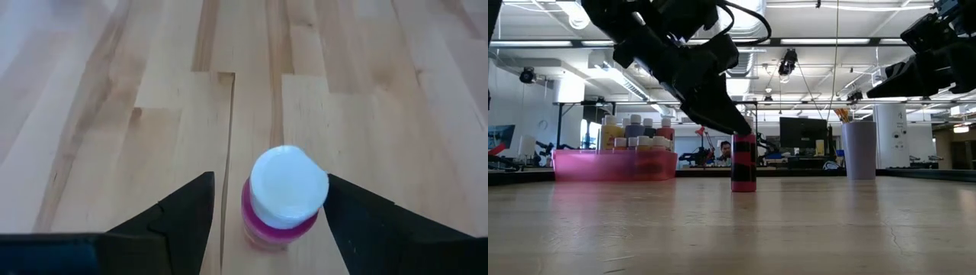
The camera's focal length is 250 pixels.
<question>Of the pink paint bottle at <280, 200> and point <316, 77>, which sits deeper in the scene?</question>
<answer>point <316, 77></answer>
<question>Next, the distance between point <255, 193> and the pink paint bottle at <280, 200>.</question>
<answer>about 0.008m</answer>
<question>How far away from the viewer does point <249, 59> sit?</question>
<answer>about 0.246m</answer>
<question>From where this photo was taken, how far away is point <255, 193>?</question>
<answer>about 0.083m</answer>
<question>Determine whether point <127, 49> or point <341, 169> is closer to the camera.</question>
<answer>point <341, 169></answer>
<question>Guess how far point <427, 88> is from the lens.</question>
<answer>about 0.232m</answer>
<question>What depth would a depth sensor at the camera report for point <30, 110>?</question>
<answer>about 0.213m</answer>
